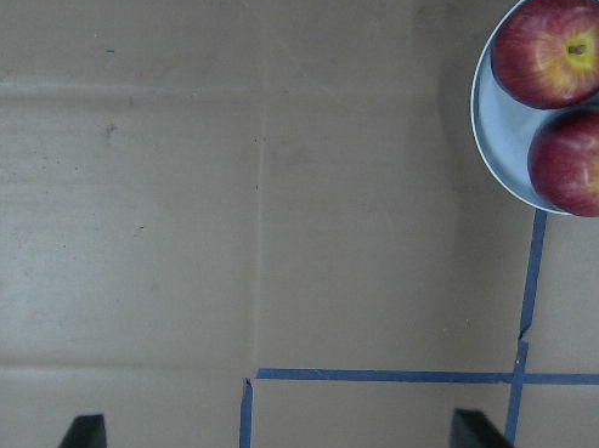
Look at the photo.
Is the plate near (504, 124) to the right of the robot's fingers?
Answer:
yes
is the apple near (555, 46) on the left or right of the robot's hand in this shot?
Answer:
right
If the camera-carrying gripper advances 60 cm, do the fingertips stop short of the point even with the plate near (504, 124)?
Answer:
no
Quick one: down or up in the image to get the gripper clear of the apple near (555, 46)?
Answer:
down
